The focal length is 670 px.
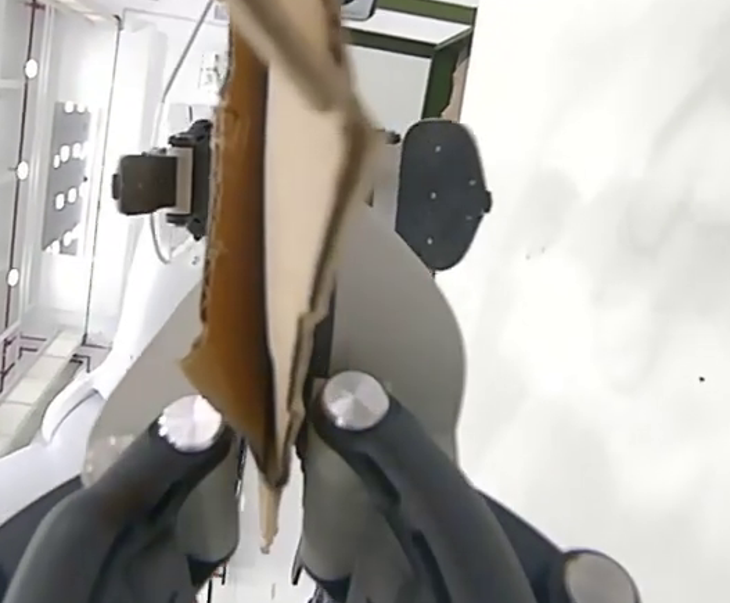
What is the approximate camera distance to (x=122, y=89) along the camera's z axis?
643.3 centimetres

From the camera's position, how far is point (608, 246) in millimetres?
413

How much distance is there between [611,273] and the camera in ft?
1.342

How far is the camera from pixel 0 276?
645.3cm

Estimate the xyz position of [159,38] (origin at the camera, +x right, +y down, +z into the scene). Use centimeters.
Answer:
(-213.8, -270.4, 636.0)

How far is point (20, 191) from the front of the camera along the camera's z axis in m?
6.484

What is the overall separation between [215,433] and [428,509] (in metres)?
0.028

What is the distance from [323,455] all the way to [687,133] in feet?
1.086

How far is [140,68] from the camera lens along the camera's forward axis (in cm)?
641.4

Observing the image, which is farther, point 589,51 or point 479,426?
point 479,426

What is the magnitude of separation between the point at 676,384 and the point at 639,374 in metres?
0.030

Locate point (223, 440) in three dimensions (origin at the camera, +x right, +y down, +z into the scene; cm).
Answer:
(-1.9, 1.8, 8.5)

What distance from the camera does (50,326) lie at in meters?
6.720

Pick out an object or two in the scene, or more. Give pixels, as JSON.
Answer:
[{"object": "carton", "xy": [250, 203]}]

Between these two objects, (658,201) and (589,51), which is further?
(589,51)

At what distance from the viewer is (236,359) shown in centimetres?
8.4

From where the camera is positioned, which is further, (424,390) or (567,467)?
(567,467)
